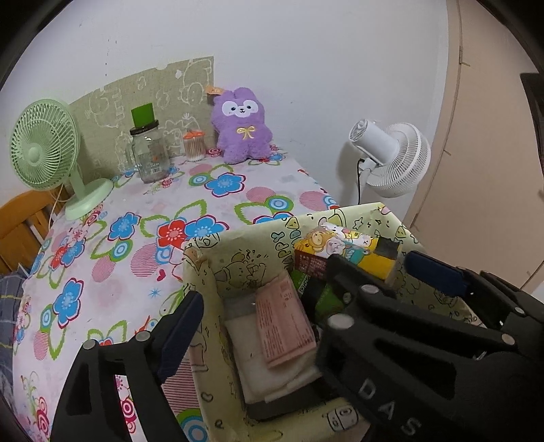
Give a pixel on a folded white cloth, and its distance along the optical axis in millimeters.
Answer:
(272,374), 123 millimeters

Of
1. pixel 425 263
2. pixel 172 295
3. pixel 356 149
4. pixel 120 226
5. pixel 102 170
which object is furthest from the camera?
pixel 356 149

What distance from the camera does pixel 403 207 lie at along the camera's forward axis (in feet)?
3.644

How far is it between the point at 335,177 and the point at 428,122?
2.083 ft

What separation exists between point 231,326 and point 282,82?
2.065 feet

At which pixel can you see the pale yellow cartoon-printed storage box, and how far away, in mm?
[237,258], 177 mm

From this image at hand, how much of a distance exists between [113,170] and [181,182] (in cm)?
30.2

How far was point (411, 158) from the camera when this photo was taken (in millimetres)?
499

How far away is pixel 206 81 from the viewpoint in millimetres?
426

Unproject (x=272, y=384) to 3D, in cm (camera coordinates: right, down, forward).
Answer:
(-0.1, 9.9, 11.7)

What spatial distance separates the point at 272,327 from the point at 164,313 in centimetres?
14.4

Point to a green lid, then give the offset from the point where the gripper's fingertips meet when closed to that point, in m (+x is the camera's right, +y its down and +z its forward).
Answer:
(142,115), offset (-0.284, -0.299, 0.199)

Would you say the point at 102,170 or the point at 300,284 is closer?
the point at 300,284

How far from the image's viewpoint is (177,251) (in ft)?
0.917

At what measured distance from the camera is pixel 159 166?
41.1 cm

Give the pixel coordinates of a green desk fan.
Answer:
(47, 149)

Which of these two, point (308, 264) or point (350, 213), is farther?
point (350, 213)

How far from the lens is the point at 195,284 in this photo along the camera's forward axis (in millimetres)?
138

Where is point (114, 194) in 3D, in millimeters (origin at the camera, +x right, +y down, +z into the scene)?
(-402, -108, 406)

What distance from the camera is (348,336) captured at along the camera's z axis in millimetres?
51

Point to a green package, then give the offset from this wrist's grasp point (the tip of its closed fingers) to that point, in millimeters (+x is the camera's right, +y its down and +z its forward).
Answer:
[319,292], offset (35, 8, 26)

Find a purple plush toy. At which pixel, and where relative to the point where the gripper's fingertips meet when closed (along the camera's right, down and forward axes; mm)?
(241, 125), offset (-77, -298, 308)

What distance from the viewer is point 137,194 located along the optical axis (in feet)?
1.303
